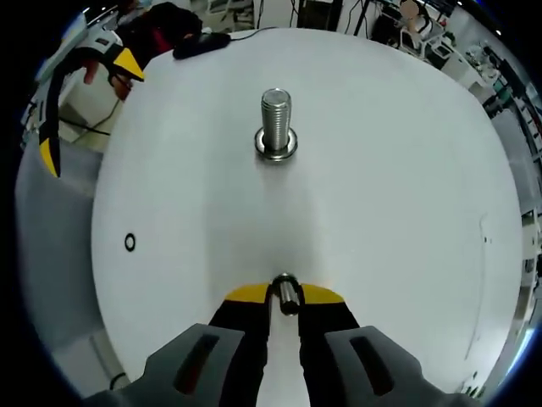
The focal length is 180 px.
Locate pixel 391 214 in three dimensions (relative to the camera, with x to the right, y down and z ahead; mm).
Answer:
(107, 7, 144)

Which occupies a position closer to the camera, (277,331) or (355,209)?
(277,331)

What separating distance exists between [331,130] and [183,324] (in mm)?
234

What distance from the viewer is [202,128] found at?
0.165 m

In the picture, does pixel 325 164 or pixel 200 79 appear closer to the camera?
pixel 325 164

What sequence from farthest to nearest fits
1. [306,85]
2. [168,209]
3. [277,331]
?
[306,85] > [168,209] > [277,331]

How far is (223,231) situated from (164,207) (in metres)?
0.065

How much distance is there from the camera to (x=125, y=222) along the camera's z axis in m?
0.141

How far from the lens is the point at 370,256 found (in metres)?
0.136

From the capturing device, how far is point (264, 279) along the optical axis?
132mm

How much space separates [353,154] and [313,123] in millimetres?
51

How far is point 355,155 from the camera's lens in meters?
0.158

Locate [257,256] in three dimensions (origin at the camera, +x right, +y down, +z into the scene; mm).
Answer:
(-15, 38, 136)

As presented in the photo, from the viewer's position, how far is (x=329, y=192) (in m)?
0.149

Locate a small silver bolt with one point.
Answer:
(288, 296)

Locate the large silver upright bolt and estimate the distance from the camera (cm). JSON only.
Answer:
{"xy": [276, 127], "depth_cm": 11.2}

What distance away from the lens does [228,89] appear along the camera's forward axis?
179 millimetres

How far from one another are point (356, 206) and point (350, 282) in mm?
66

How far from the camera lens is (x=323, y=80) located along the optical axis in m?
0.184
